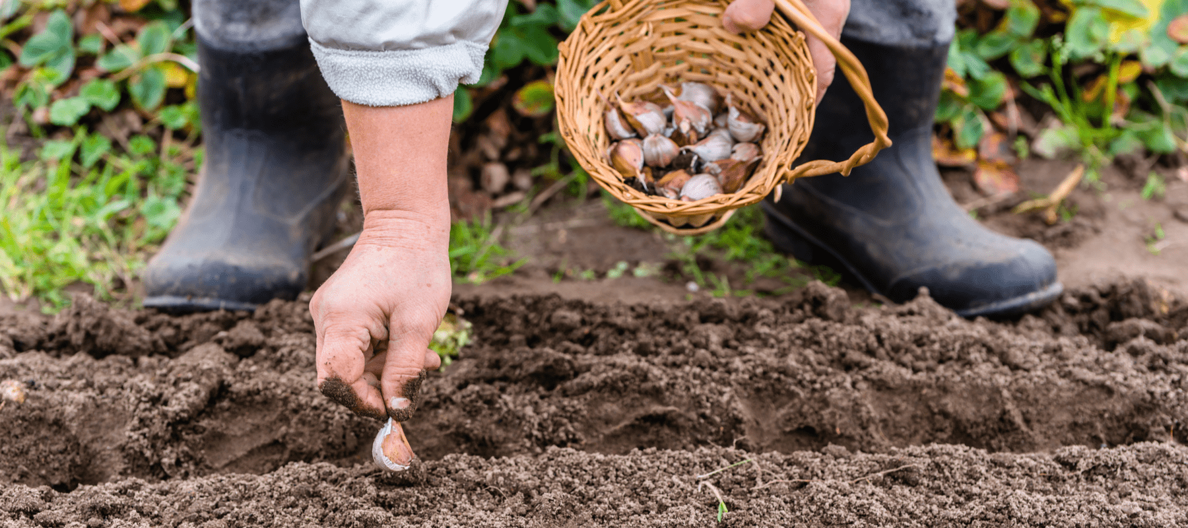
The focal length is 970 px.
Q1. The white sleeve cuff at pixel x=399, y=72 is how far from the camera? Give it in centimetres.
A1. Somewhere near 67.8 centimetres.

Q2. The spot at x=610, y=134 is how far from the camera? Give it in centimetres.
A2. Somewhere near 95.0 centimetres.

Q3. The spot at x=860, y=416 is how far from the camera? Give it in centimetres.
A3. Somewhere near 88.0 centimetres.

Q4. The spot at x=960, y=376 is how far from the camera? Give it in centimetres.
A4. Somewhere near 91.4 centimetres.

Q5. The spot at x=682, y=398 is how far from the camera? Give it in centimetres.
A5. Somewhere near 89.2 centimetres.

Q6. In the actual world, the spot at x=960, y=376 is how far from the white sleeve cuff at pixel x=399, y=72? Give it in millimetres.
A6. Close to 585 millimetres.

